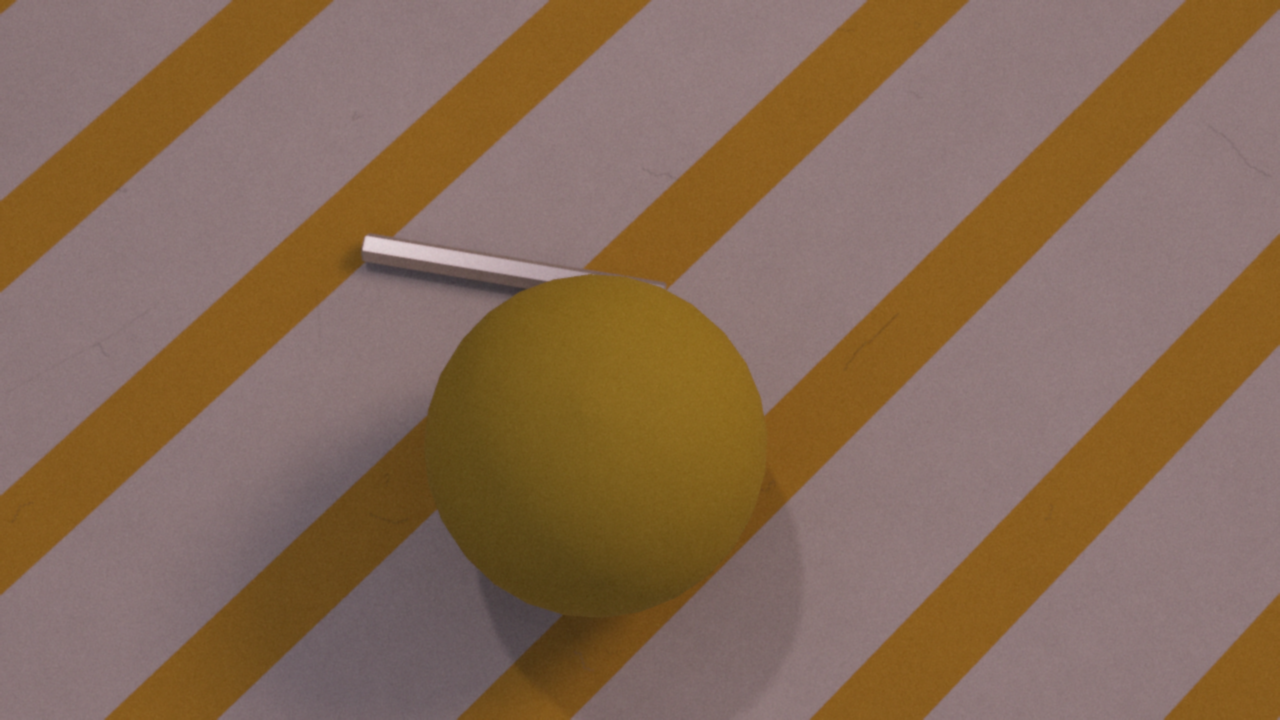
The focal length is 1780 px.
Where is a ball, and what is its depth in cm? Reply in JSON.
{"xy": [595, 445], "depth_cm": 21.9}
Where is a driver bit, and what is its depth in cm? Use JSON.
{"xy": [468, 263], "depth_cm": 26.9}
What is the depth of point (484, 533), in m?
0.227
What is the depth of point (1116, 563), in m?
0.261
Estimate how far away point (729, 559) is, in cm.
26.2
